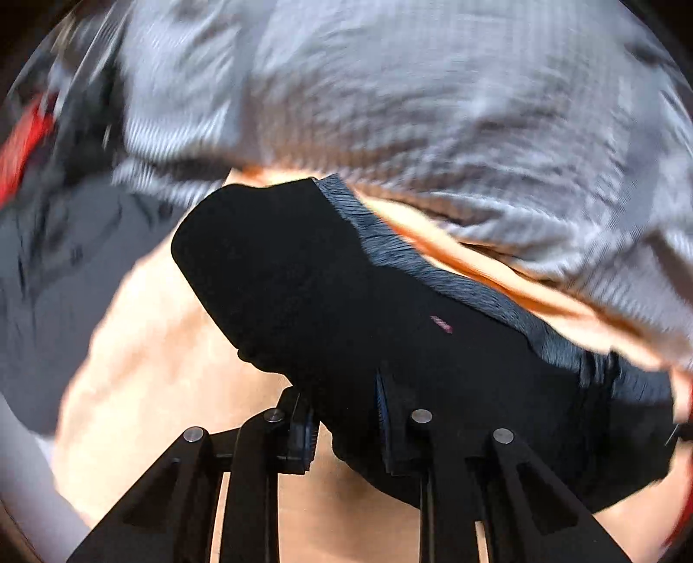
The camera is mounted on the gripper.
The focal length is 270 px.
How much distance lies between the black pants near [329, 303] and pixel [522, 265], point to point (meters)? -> 0.246 meters.
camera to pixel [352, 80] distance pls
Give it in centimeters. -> 15.0 centimeters.
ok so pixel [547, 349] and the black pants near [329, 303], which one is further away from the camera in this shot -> Pixel [547, 349].
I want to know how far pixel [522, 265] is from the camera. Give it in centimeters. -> 25.8 centimeters.
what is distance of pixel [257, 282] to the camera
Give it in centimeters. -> 11.7 centimeters.
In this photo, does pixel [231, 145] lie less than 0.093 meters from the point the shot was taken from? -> No.
